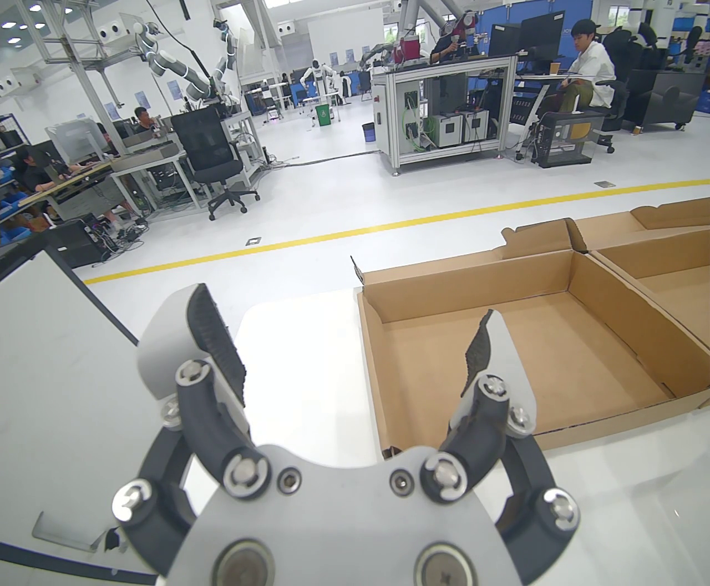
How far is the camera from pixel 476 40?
2487 millimetres

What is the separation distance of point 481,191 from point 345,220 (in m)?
1.230

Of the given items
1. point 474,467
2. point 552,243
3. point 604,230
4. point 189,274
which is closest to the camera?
point 474,467

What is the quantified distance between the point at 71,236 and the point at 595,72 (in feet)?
17.861

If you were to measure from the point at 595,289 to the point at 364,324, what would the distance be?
12.52 inches

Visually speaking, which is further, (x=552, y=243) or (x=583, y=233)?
(x=583, y=233)

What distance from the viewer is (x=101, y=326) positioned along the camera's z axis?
1.548 feet

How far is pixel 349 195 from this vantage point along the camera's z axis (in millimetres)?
2698

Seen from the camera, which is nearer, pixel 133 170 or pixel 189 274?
pixel 189 274

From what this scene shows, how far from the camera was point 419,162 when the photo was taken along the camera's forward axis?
306.3 cm

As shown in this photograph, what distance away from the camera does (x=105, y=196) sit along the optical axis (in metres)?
3.174

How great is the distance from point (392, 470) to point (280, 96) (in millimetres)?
7020

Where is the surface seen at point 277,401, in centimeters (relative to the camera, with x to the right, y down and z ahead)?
(-9.1, 14.0, 34.9)

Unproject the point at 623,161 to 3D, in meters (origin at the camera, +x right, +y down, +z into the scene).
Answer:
(2.725, -1.327, 2.359)

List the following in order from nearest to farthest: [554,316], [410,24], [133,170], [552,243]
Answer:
[554,316], [552,243], [410,24], [133,170]

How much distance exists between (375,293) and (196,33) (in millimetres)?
5036

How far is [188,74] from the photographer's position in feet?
8.568

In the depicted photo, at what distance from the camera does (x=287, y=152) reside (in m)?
4.216

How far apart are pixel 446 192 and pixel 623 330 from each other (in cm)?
240.6

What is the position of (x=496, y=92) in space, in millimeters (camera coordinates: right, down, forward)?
(1562, -2108, 2602)

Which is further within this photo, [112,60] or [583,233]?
[112,60]

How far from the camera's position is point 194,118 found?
261.5 centimetres

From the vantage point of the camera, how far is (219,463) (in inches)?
2.58
